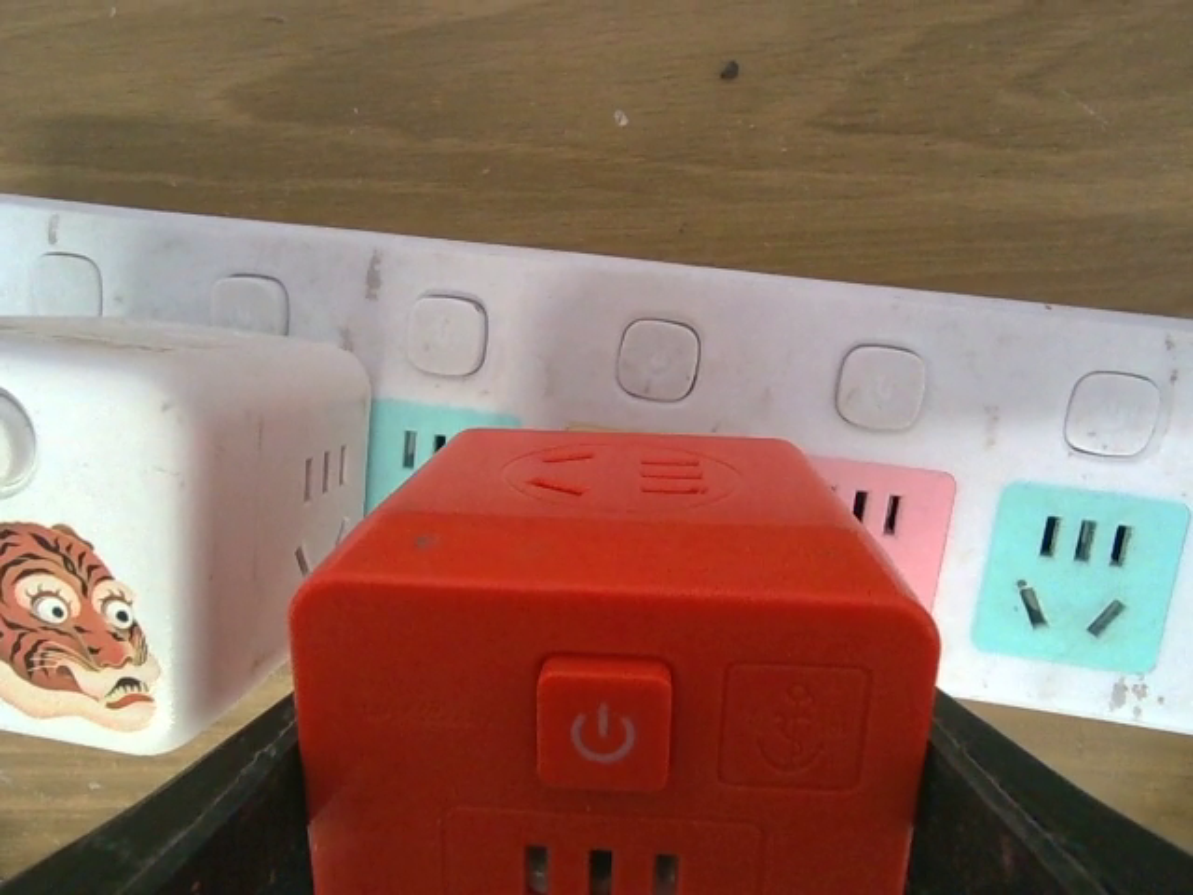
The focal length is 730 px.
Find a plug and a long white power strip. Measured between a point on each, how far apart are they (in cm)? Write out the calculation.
Plug: at (616, 662), depth ≈ 6.5 cm
Long white power strip: at (1003, 439), depth ≈ 13.4 cm
Difference in the image plane ≈ 7.6 cm
Depth difference = 13.4 - 6.5 = 6.9 cm
Total distance = sqrt(difference in the image plane^2 + depth difference^2) = sqrt(7.6^2 + 6.9^2) = 10.3 cm
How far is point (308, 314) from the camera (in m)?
0.146
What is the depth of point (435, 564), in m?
0.068
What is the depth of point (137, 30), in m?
0.171
